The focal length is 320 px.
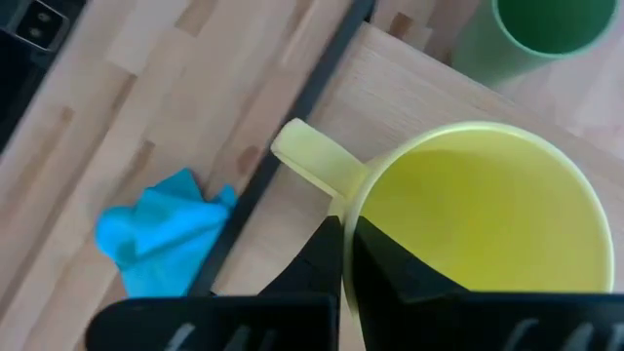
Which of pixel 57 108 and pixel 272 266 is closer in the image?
pixel 272 266

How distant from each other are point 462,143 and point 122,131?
36.4 cm

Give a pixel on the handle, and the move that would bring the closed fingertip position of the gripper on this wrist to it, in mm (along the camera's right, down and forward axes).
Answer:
[307, 160], offset (-15, -25, 11)

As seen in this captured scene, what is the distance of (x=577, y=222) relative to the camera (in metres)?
0.111

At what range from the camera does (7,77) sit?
356mm

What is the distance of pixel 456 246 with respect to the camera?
0.491 ft

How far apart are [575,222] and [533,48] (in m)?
0.247

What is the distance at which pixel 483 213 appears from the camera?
0.461 feet

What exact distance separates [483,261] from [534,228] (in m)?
0.027

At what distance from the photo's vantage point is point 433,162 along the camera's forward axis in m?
0.140

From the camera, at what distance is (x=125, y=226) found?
319 mm

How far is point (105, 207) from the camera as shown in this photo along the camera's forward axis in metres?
0.353

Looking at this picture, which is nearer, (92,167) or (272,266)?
(272,266)

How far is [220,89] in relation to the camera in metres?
0.350

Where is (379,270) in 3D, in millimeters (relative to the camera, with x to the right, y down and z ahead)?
(13, 20, 69)

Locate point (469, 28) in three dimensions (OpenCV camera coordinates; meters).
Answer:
(0.132, -0.131, 0.276)

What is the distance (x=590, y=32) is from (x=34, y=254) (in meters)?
0.568

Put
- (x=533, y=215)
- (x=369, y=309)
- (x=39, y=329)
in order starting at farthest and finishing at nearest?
(x=39, y=329) → (x=533, y=215) → (x=369, y=309)
